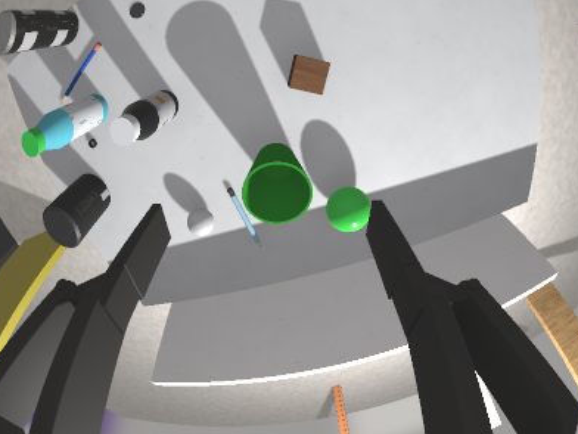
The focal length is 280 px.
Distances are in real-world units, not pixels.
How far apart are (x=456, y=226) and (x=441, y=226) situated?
1.53 inches

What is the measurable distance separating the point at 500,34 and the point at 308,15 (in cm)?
31.2

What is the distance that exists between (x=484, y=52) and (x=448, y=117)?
0.415ft

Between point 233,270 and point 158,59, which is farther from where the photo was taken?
point 233,270

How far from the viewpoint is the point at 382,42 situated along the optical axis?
0.969 feet

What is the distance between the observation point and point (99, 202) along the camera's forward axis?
36.1cm

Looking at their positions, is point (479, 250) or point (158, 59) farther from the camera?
point (479, 250)

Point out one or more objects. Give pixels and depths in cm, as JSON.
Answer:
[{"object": "cup", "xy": [276, 186], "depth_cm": 38.1}, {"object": "pen", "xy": [244, 216], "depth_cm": 42.5}, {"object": "cube", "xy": [308, 74], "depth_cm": 28.4}, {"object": "bottle", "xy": [65, 124], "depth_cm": 23.1}, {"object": "ball", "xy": [348, 208], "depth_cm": 36.6}]

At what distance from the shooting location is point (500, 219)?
58.0cm

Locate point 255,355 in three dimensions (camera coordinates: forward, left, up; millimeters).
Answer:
(514, 67, -281)

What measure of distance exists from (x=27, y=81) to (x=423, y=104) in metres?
0.635

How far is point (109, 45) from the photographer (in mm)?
268

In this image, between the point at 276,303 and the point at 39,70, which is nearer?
the point at 39,70

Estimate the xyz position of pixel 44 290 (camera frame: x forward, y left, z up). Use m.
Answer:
(1.612, 2.009, -0.648)

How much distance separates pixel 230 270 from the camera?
1.647 feet

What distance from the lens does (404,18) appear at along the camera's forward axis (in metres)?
0.275

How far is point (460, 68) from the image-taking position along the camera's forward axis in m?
0.312

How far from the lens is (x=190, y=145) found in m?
0.363
